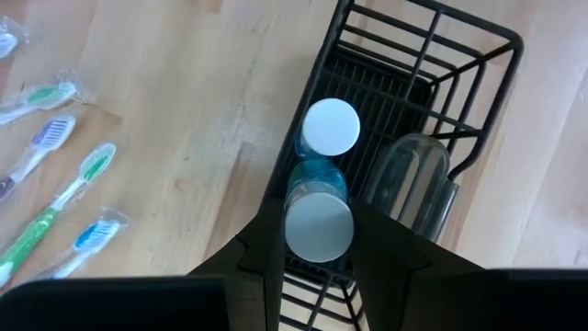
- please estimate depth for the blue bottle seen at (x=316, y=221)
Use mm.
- The depth is 95 mm.
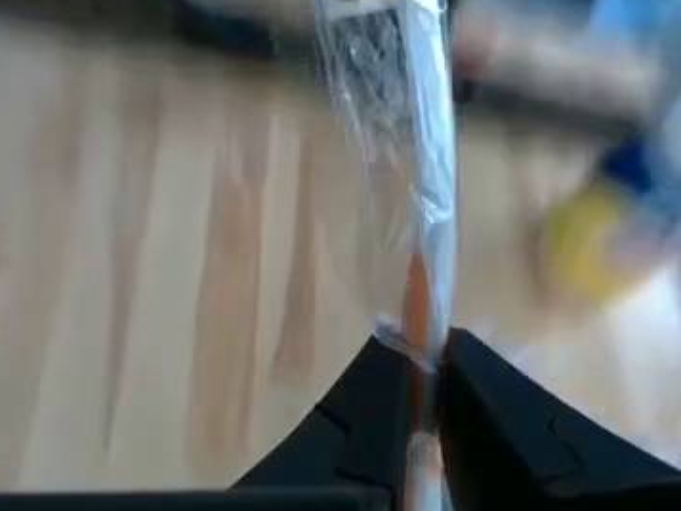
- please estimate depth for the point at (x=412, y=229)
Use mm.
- The depth is 93 mm.
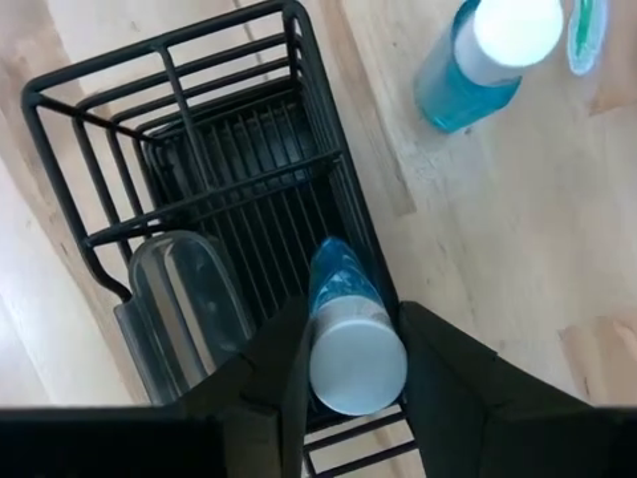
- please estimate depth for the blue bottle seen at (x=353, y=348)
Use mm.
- The depth is 84 mm.
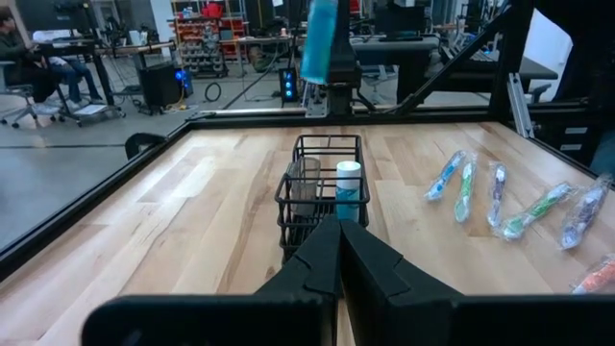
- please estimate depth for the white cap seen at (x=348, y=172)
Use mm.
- The depth is 332 mm.
